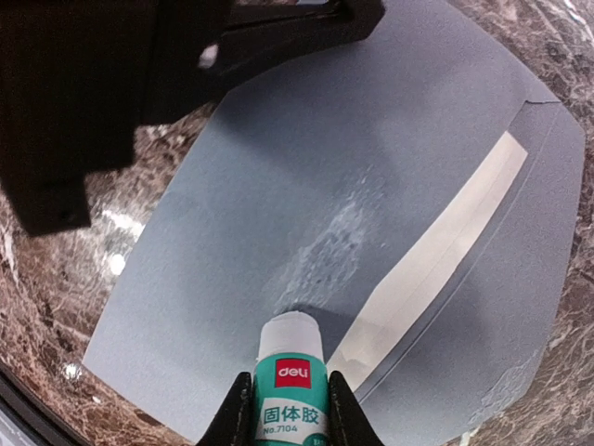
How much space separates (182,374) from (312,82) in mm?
125

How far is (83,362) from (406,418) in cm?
15.4

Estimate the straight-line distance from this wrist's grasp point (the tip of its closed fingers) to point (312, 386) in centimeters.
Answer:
2.1

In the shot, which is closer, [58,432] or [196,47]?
[196,47]

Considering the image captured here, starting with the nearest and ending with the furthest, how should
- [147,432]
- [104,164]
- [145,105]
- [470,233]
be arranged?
[104,164] < [145,105] < [470,233] < [147,432]

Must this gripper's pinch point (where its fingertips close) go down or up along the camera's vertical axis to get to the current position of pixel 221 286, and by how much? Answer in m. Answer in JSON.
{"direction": "up", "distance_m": 0.029}

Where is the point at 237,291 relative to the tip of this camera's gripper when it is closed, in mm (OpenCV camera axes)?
(-19, -27, 19)

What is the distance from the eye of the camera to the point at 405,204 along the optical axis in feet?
0.342

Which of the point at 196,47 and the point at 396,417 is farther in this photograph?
the point at 396,417

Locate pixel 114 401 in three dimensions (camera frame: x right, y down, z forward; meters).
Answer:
(-0.086, 0.088, 0.125)

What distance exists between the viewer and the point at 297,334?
0.093 metres

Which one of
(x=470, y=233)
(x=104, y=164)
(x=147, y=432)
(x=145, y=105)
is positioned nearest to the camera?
(x=104, y=164)

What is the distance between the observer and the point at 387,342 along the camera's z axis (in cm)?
11.1

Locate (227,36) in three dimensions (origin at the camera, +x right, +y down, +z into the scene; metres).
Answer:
(-0.017, -0.051, 0.075)

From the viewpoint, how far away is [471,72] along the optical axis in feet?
0.319

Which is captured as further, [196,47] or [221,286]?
[221,286]

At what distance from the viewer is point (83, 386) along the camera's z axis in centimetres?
12.5

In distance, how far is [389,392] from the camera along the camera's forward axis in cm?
11.3

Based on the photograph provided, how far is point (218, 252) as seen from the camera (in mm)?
111

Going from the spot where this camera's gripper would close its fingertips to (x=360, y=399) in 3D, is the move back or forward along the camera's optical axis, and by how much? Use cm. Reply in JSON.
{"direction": "forward", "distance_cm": 2.1}

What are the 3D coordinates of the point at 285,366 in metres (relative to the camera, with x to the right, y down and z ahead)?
(-0.001, 0.039, 0.081)

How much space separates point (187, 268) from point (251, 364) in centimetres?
4.5

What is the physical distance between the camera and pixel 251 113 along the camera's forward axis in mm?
105

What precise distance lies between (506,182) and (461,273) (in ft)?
0.127

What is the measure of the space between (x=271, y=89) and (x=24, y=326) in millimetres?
173

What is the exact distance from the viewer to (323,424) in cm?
6.6

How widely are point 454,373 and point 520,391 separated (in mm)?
46
